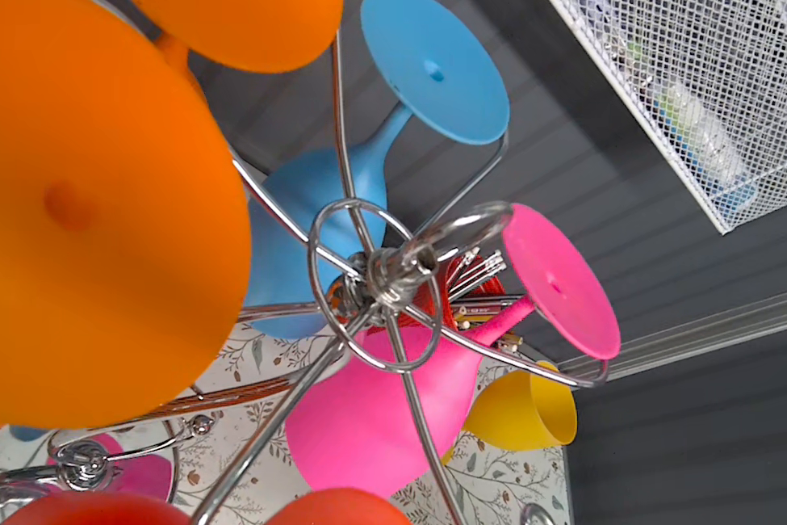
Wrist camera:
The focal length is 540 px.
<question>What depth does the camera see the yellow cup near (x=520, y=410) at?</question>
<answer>About 54.5 cm.</answer>
